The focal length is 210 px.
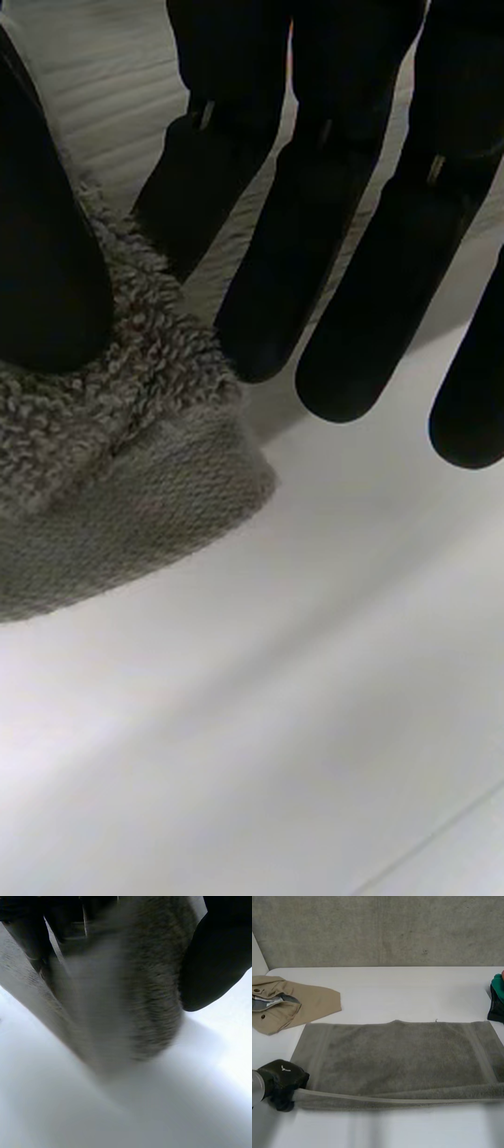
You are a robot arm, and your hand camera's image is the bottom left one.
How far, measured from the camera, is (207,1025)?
175mm

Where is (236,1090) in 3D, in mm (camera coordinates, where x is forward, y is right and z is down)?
(160, 87, 54)

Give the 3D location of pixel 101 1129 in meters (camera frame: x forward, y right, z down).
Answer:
(0.175, -0.021, 0.092)

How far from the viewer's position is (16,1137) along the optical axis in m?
0.192

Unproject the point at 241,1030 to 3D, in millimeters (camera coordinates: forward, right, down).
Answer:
(168, 96, 7)

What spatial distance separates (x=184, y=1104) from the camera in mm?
165

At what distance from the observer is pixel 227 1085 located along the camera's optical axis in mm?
162

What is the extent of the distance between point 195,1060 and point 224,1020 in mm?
42

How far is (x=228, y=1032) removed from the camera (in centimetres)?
17.0

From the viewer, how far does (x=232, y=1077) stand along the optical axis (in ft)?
0.533

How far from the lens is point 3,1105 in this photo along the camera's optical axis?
0.674 feet

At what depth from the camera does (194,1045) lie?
17.4cm

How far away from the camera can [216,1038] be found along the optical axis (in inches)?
6.76

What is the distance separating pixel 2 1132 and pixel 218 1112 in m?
0.198
